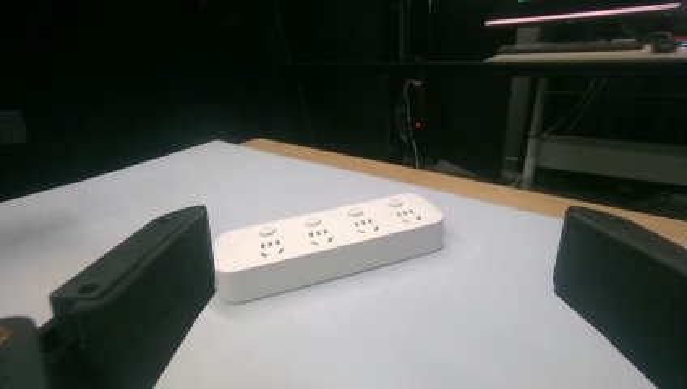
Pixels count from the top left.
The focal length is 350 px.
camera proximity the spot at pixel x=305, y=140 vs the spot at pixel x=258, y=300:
the spot at pixel x=258, y=300
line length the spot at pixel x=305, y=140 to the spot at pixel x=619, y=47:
50.3 inches
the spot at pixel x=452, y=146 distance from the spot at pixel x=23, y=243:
84.2 inches
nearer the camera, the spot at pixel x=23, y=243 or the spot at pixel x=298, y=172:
the spot at pixel x=23, y=243
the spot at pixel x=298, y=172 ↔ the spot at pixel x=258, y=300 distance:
11.3 inches
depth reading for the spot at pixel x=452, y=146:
87.3 inches
